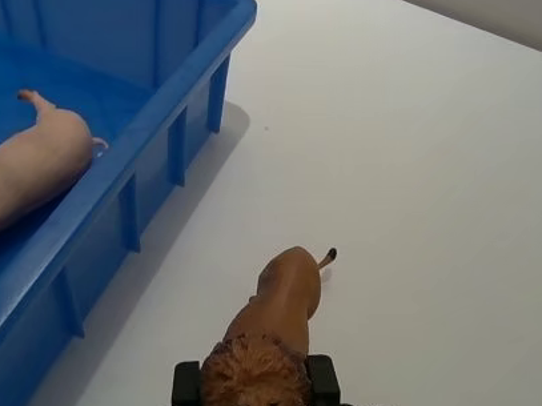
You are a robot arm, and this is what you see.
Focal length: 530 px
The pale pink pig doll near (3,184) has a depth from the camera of 20.6 cm.
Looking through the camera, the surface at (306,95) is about 33.9 cm away.
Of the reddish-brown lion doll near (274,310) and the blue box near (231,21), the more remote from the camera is the blue box.
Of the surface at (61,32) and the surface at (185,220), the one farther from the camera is the surface at (61,32).
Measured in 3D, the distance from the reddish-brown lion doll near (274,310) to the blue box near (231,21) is 13.8 cm.
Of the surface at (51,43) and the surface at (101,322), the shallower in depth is the surface at (101,322).
